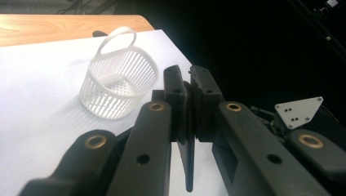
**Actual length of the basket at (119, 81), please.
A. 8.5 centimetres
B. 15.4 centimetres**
B

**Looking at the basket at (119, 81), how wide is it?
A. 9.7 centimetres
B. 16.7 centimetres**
A

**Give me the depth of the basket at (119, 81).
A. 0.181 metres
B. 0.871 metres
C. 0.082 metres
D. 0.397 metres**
D

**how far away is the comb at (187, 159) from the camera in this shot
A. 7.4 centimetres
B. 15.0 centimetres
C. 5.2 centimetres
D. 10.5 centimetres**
D

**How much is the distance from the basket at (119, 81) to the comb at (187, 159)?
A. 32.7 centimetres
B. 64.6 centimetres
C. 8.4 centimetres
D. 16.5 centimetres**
A

